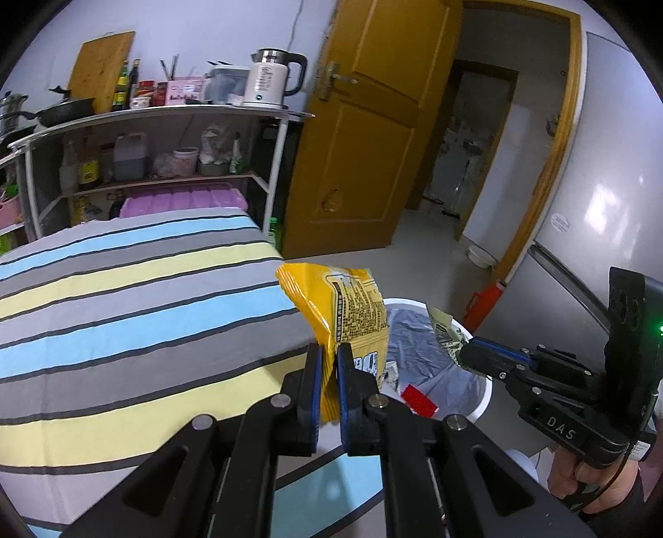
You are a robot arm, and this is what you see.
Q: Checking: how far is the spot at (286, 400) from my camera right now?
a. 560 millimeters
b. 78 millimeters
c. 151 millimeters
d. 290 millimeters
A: b. 78 millimeters
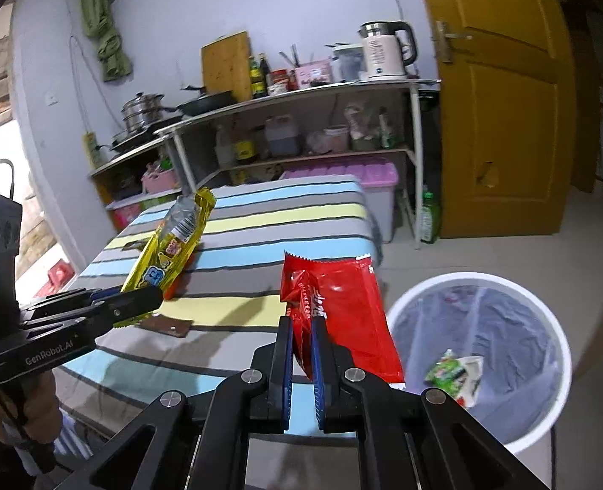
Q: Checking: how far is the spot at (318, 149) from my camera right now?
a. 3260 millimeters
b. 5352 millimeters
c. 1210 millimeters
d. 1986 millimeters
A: c. 1210 millimeters
